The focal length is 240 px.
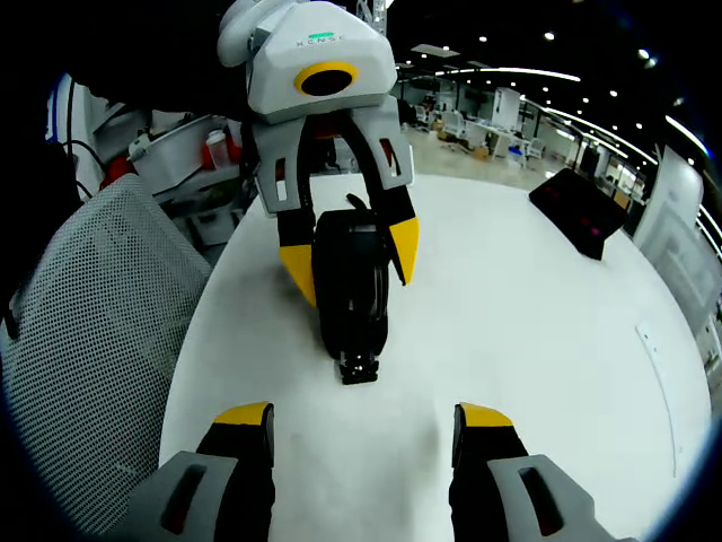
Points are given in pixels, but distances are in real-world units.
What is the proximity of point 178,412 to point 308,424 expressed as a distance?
0.349ft

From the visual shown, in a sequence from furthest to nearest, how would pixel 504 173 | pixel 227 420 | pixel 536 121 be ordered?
pixel 536 121, pixel 504 173, pixel 227 420

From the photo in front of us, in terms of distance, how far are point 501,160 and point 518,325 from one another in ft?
14.360

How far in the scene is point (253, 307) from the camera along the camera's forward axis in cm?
20.2

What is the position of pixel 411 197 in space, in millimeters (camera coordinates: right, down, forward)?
(79, -149, 371)

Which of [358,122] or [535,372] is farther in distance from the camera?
[535,372]

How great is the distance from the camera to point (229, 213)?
4.029 ft

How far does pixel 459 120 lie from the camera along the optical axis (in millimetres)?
3124

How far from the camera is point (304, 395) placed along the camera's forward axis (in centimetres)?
14.8

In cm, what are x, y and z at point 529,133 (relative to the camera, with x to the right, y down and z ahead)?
(368.6, -339.9, 350.7)

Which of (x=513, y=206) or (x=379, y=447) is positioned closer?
(x=379, y=447)

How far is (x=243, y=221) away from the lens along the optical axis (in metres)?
0.317

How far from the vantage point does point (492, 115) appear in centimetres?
356.4

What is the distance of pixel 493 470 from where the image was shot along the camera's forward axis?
0.163ft

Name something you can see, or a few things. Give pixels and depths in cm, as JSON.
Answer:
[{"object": "hook", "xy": [358, 368], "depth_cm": 15.4}]

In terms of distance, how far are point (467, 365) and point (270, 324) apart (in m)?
0.163

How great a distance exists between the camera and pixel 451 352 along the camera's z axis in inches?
6.84

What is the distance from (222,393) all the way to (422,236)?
0.268m
